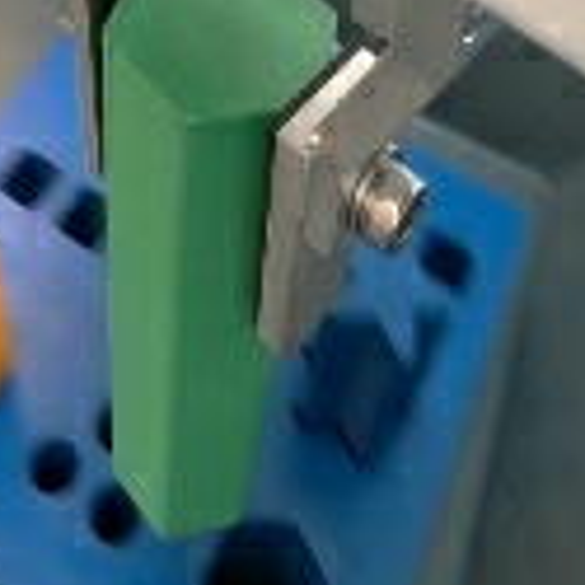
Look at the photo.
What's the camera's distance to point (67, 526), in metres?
0.240 meters.

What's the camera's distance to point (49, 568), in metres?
0.231 meters.

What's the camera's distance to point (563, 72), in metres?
0.410 meters.

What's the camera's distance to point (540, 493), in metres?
0.310 meters.

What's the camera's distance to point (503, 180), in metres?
0.432 meters.

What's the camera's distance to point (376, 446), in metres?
0.275 meters.

